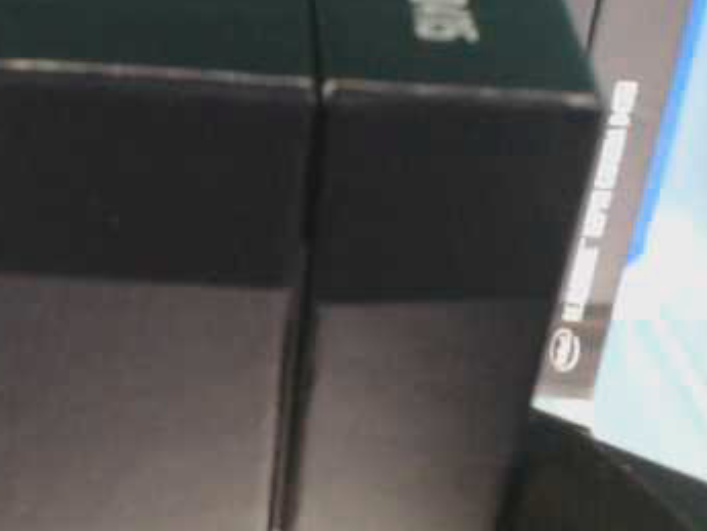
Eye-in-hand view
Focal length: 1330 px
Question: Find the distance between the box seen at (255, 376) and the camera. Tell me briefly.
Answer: About 11.3 cm from the camera.

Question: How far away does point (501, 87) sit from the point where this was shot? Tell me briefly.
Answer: Roughly 10.1 cm.

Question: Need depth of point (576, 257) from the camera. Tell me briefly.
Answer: Roughly 33.3 cm from the viewpoint.

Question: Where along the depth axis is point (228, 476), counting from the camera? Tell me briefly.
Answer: Roughly 11.9 cm from the viewpoint.

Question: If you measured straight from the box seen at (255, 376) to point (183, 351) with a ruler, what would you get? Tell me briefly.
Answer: The distance is about 0.7 cm.

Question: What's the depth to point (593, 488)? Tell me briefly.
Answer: Looks like 11.3 cm.

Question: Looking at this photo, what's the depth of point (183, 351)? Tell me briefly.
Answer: It's roughly 11.1 cm from the lens.

